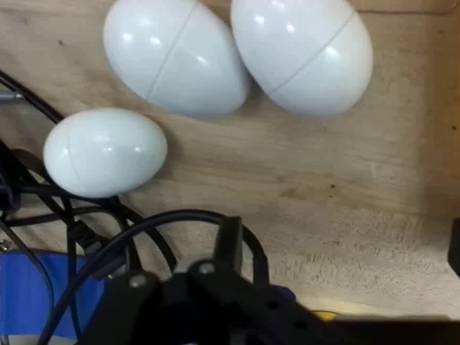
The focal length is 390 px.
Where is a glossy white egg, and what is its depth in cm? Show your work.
Location: (174, 60)
Endpoints: (108, 58), (240, 58)
Size in pixels = 240 - 108 = 132 px
Actual size: about 5.1 cm
Depth = focal length * actual size / size in pixels = 390 * 5.1 / 132 = 15.1 cm
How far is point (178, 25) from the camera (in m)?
0.141
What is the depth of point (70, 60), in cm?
19.6
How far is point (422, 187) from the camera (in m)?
0.212
